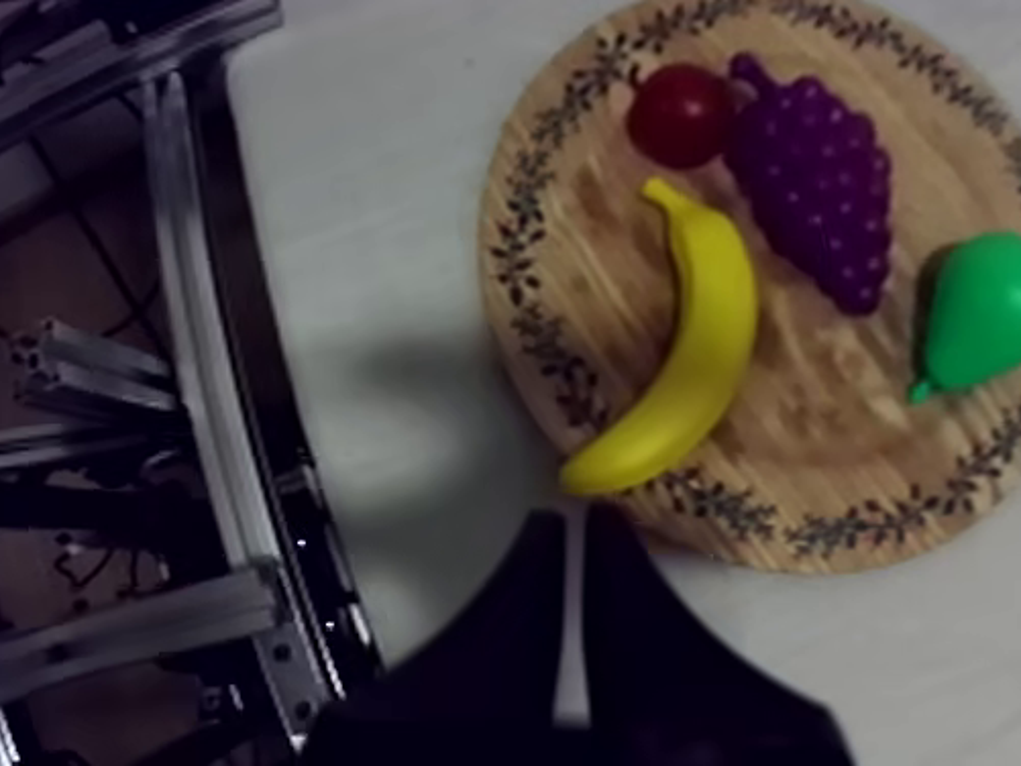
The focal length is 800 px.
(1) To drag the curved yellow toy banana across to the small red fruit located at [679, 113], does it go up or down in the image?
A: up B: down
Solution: A
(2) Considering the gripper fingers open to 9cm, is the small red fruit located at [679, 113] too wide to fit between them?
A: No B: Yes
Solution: A
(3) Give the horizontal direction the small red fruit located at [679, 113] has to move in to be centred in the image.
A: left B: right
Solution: A
